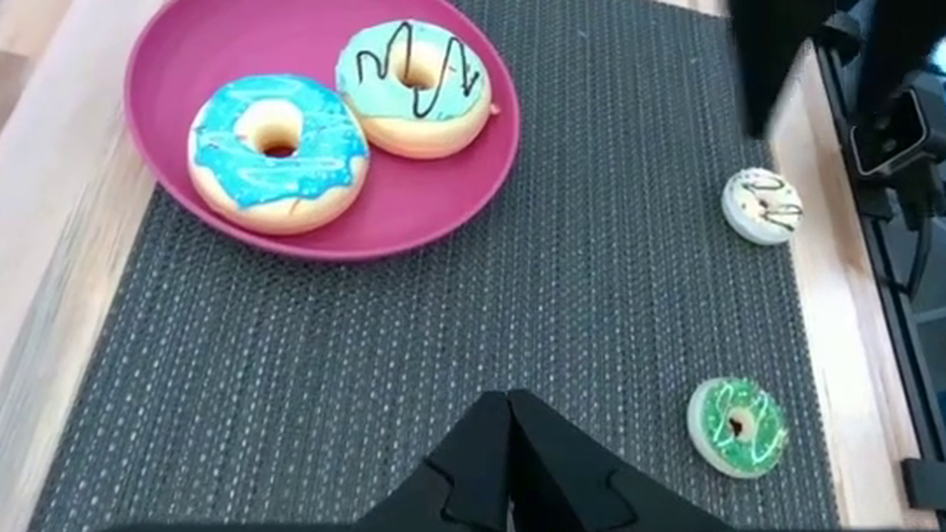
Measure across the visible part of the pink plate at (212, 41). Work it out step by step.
Actual size ≈ 19.0 cm
Edges: (132, 130), (518, 130)
Size in the image = 518 - 132 = 386 px
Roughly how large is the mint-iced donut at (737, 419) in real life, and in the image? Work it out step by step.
Actual size ≈ 5.0 cm
Edges: (693, 394), (778, 458)
Size in the image = √((778 - 693)² + (458 - 394)²) = 106 px
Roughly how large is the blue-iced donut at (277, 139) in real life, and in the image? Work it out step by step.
Actual size ≈ 7.9 cm
Edges: (189, 154), (368, 154)
Size in the image = 368 - 189 = 179 px
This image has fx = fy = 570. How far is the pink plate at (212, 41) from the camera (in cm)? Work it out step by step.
Depth = focal length × actual size / size in the image = 570 × 19.0 / 386 = 28.1 cm
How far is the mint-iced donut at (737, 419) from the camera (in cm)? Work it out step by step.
Depth = focal length × actual size / size in the image = 570 × 5.0 / 106 = 26.9 cm
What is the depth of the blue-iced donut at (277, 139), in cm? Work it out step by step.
Depth = focal length × actual size / size in the image = 570 × 7.9 / 179 = 25.2 cm
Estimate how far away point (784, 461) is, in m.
0.292
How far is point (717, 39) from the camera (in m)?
0.418
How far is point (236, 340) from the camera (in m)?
0.255
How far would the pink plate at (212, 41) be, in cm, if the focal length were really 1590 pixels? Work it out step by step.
Depth = focal length × actual size / size in the image = 1590 × 19.0 / 386 = 78.3 cm
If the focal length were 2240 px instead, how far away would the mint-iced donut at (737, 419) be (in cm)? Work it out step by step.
Depth = focal length × actual size / size in the image = 2240 × 5.0 / 106 = 105.7 cm
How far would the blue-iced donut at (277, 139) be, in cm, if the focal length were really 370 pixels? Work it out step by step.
Depth = focal length × actual size / size in the image = 370 × 7.9 / 179 = 16.3 cm
